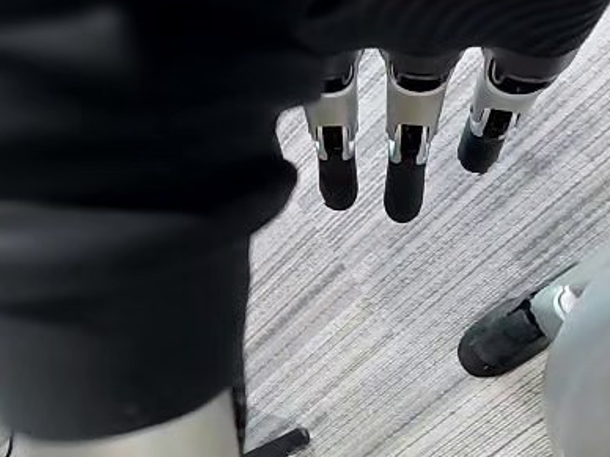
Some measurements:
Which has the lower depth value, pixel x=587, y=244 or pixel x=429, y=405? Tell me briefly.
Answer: Pixel x=587, y=244, it seems.
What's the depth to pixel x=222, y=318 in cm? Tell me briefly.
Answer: Roughly 6.4 cm.
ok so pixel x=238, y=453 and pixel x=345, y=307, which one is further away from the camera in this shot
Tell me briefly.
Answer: Probably pixel x=345, y=307.
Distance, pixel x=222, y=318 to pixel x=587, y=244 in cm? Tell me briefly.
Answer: 52.3 cm or so.
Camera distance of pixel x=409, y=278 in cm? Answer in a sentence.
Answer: I'd estimate 58.5 cm.
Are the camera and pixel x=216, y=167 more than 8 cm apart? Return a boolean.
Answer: False
